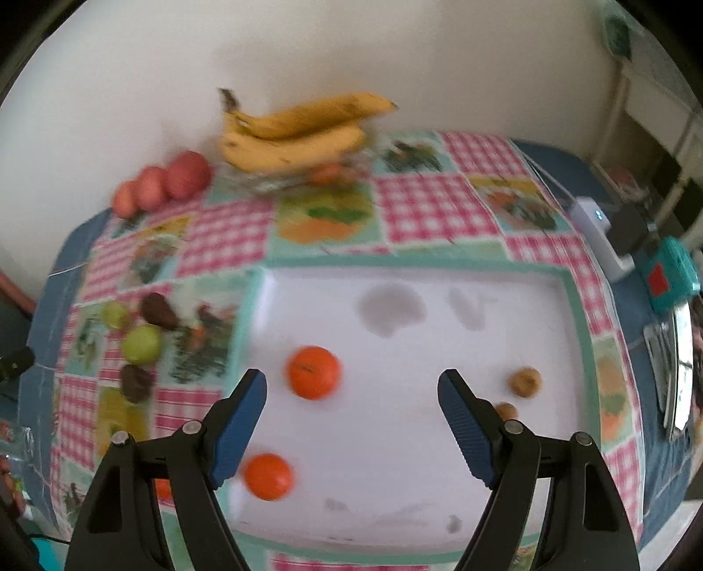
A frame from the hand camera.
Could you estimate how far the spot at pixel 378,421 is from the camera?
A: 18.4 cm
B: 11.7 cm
A: 18.4 cm
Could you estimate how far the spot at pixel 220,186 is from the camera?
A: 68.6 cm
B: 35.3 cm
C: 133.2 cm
B: 35.3 cm
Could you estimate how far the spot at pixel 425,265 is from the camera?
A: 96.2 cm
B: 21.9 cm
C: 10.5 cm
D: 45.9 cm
B: 21.9 cm
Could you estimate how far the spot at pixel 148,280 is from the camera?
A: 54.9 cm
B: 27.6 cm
B: 27.6 cm
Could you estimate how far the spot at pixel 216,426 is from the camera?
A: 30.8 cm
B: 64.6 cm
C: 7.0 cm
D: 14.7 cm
C: 7.0 cm
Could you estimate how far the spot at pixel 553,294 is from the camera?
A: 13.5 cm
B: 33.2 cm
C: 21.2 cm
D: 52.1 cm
C: 21.2 cm
